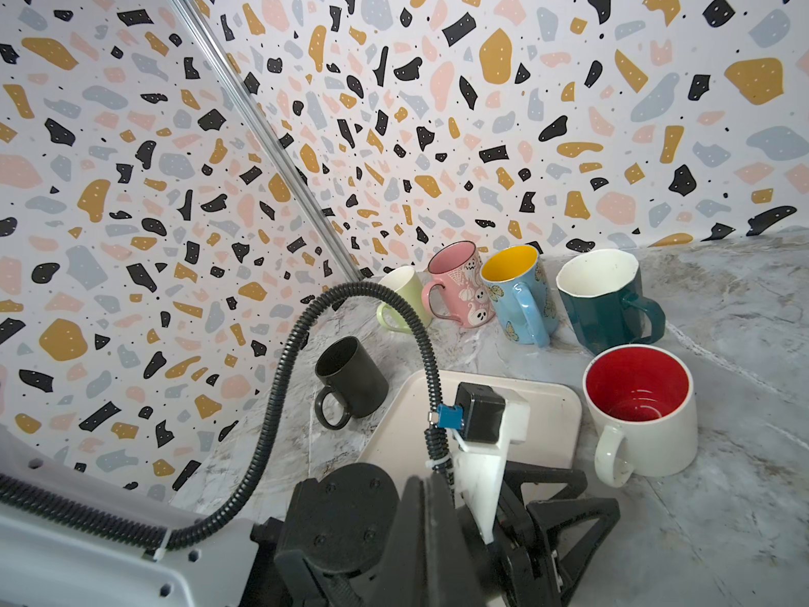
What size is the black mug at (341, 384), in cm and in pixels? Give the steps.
Physical span ≈ 11.7 cm
Endpoints: (321, 354), (363, 417)
Span in the image = √((363 − 321)² + (417 − 354)²) = 76 px
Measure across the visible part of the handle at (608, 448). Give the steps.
Physical span ≈ 5.3 cm
Endpoints: (604, 428), (617, 487)
Span in the image = √((617 − 604)² + (487 − 428)²) = 60 px
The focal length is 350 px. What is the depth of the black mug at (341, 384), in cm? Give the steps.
Distance = focal length × physical span ÷ span in the image = 350 × 11.7 ÷ 76 = 53.9 cm
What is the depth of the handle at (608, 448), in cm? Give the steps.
Distance = focal length × physical span ÷ span in the image = 350 × 5.3 ÷ 60 = 30.9 cm
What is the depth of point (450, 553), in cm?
6.6
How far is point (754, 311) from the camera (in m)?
0.391
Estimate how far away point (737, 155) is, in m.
0.458
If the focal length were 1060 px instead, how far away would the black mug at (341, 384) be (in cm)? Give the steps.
Distance = focal length × physical span ÷ span in the image = 1060 × 11.7 ÷ 76 = 163.2 cm
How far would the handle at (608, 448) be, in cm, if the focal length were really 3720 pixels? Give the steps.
Distance = focal length × physical span ÷ span in the image = 3720 × 5.3 ÷ 60 = 328.6 cm
